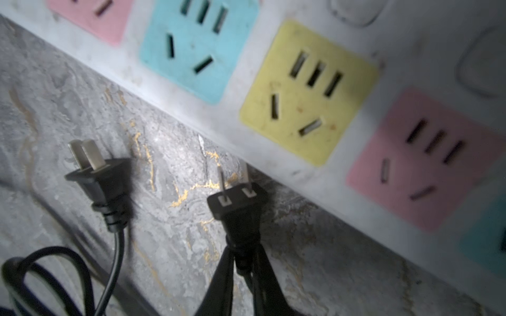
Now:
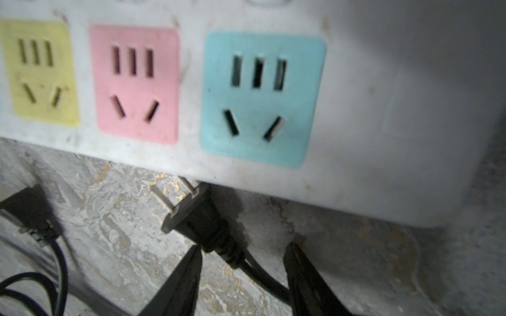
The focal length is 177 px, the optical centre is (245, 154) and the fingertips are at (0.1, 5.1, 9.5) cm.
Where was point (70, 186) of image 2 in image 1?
[173, 177]
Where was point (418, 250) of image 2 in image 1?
out of view
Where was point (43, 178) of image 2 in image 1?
[140, 156]
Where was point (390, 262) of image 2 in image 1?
out of view
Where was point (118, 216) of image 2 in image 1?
[217, 229]
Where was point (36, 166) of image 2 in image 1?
[138, 140]
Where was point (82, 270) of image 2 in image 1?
[134, 265]
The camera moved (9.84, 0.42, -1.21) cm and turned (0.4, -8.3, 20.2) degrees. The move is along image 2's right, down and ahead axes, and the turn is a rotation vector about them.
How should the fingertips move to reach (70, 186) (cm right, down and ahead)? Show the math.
In image 1: (173, 177)
Lens distortion: small
Corrected for the turn = (173, 177) rotated by (-0.4, 8.3, -20.2) degrees = (213, 195)
Disparity in x = 213 - 70 = 143 px
Pixels from centre = 213 - 245 = -32 px
Depth = (focal length * move right - pixels from centre * move ahead) / disparity = (177 * 9.84 - (-32) * (-1.21)) / 143 = (1741.68 - 38.72) / 143 = 1702.96 / 143 = 11.9 cm
Right of the camera ≈ -11.8 cm
Down from the camera ≈ 2.0 cm
Offset = (right, down, depth) - fingertips = (-11.8, 2.0, 11.9) - (0.1, 5.1, 9.5) = (-11.9, -3.1, 2.4) cm
Between the fingers? no
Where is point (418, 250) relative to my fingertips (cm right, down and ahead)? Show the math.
In image 1: out of view, so can't triangulate
Depth by eye ≈ 8.3 cm
Right of the camera ≈ 8.2 cm
Down from the camera ≈ 4.2 cm
Offset = (right, down, depth) - fingertips = (8.2, 4.2, 8.3) - (0.1, 5.1, 9.5) = (8.1, -0.9, -1.2) cm
Between the fingers? no
